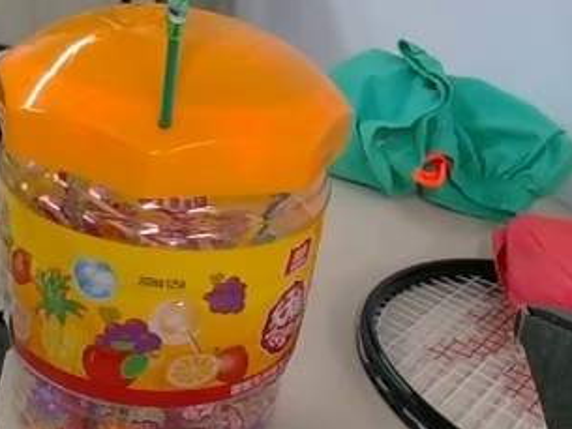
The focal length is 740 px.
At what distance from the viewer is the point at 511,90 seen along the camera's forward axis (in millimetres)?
858

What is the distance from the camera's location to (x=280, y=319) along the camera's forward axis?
324 millimetres

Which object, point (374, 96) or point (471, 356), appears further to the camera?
point (374, 96)

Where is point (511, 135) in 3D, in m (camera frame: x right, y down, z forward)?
(0.215, -0.075, 0.736)

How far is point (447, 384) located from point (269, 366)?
166 millimetres

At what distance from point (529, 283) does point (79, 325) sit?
33.4cm

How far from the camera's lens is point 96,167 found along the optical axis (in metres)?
0.26

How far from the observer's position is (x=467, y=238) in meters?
0.68

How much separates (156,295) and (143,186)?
4.5cm

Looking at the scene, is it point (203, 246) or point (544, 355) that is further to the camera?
point (203, 246)

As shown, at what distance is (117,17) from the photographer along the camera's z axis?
11.78 inches

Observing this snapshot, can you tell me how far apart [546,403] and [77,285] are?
0.22 meters

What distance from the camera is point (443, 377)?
46.1cm

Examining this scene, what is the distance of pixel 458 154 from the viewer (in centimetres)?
72.9

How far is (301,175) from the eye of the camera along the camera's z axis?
28.8cm

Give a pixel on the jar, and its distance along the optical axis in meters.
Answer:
(158, 310), 0.284 meters

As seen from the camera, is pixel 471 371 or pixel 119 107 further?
pixel 471 371

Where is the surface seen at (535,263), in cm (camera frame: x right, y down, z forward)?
(17.3, 3.4, 52.7)
